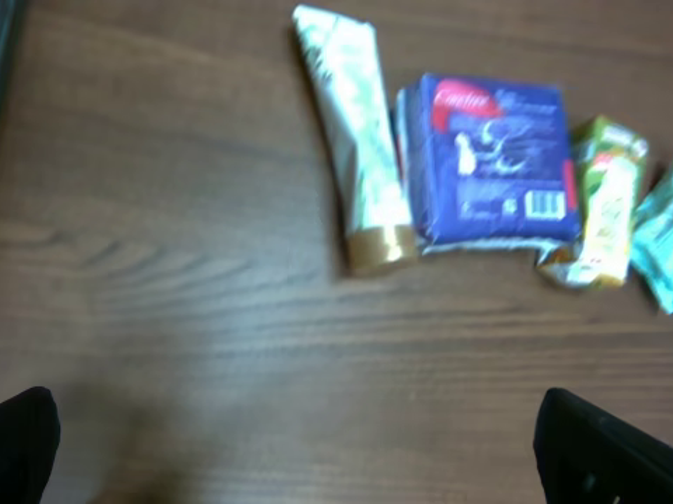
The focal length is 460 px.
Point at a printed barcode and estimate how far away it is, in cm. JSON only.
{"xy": [544, 202], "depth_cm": 32.9}
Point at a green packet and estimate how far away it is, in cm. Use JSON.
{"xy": [585, 265], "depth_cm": 35.0}
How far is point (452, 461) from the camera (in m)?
0.337
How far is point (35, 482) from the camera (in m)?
0.088
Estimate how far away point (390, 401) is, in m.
0.337
